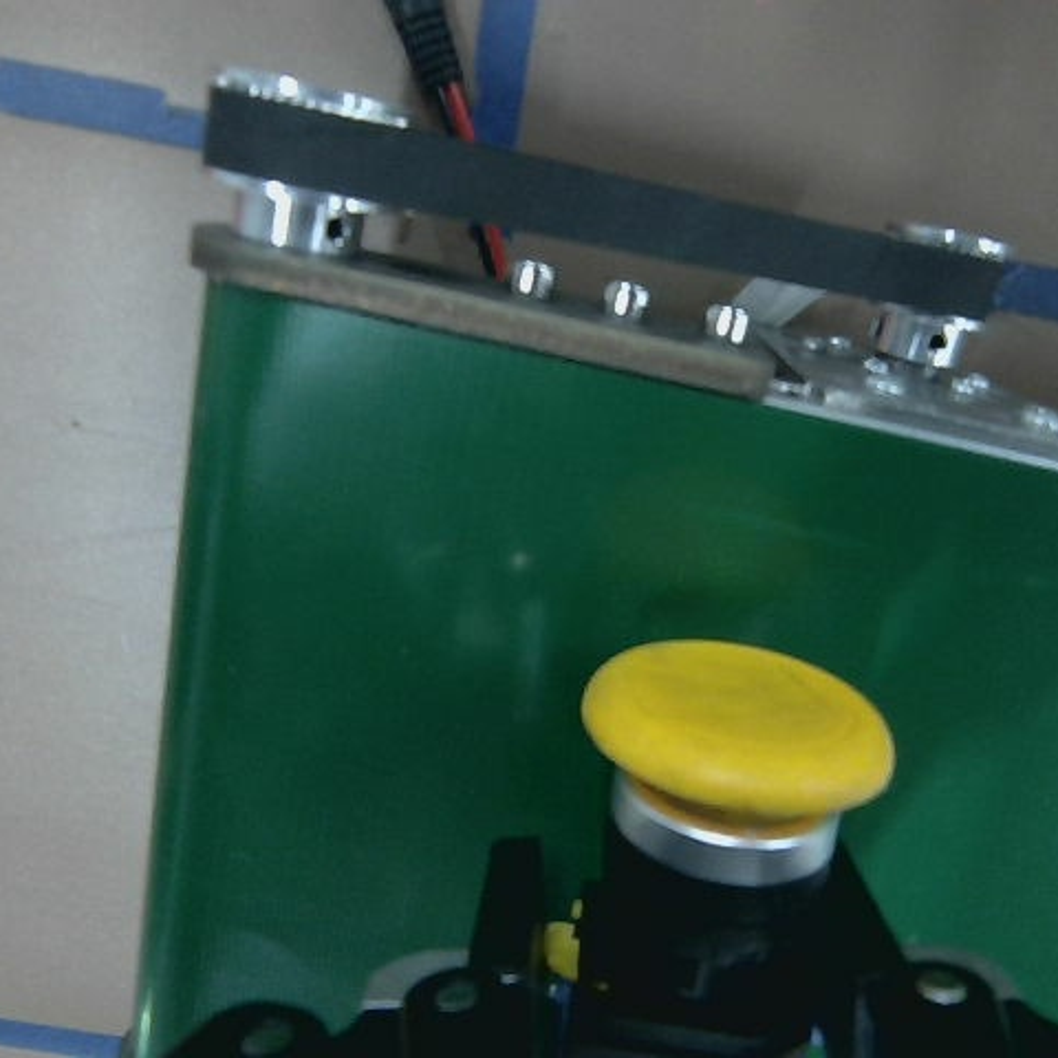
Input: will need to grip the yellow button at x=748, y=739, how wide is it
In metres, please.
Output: Roughly 0.040 m.
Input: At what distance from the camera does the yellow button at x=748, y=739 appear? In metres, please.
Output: Roughly 0.126 m.
